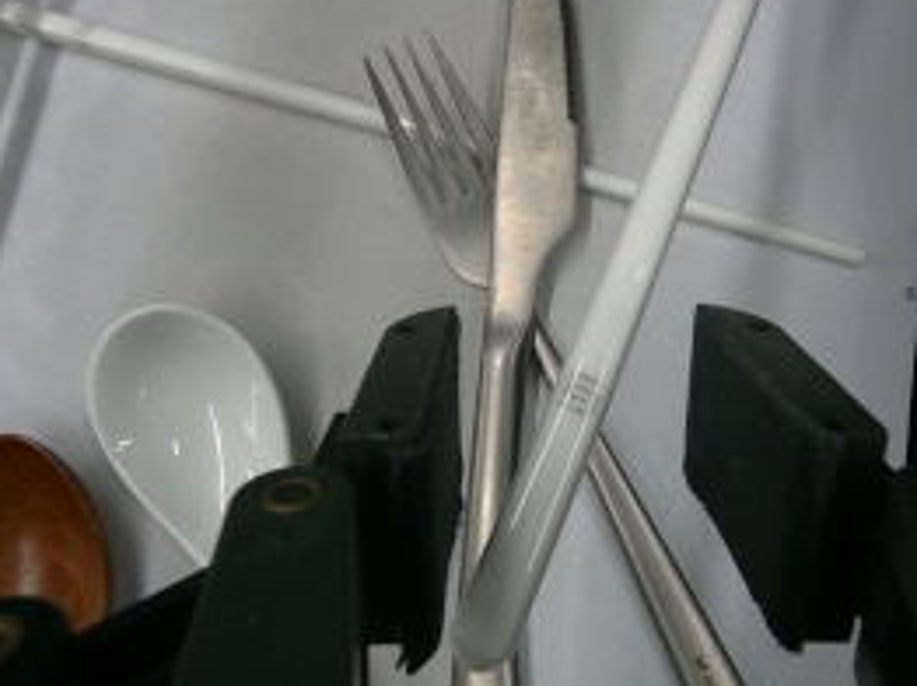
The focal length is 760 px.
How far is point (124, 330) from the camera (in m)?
0.172
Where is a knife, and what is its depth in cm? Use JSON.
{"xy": [533, 159], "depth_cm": 18.6}
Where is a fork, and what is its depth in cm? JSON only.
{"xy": [449, 159], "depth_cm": 19.5}
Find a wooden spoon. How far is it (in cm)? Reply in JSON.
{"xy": [19, 526], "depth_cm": 17.1}
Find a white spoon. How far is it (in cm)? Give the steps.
Location: (183, 411)
Endpoints: (124, 478), (253, 350)
Size in the image = √((253 − 124)² + (478 − 350)²) = 182 px
Actual size ≈ 4.2 cm
Distance = focal length × actual size ÷ size in the image = 760 × 4.2 ÷ 182 = 17.5 cm
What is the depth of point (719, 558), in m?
0.171
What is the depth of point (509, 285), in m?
0.181
